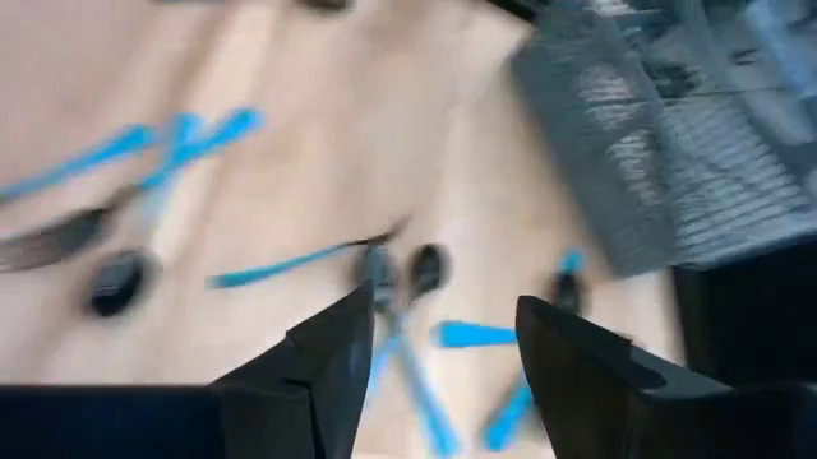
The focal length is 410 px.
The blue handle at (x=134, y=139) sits 12.1 inches from the camera.
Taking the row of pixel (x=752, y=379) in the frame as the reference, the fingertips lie above it.
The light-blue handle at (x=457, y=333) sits 13.8 inches from the camera.
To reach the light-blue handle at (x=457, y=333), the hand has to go right.
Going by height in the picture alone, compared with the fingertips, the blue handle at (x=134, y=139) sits higher.
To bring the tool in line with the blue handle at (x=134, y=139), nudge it left.
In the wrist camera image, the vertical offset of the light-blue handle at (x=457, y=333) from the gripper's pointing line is 5.8 inches down.
